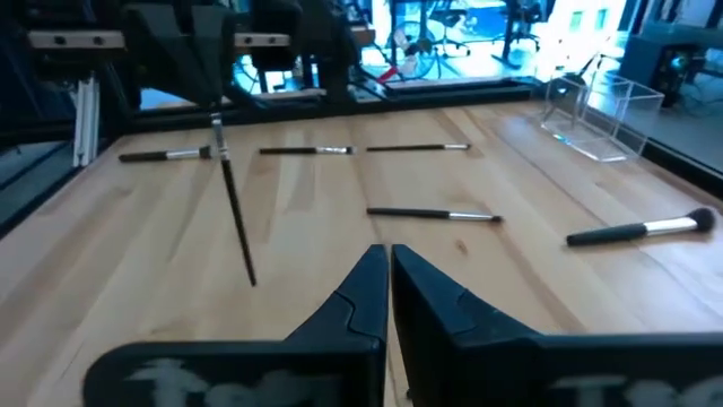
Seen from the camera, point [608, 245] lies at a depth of 31.4cm.
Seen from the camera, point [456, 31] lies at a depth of 418.7cm.
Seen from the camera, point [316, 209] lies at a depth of 38.5cm.
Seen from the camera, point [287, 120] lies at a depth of 62.0cm.
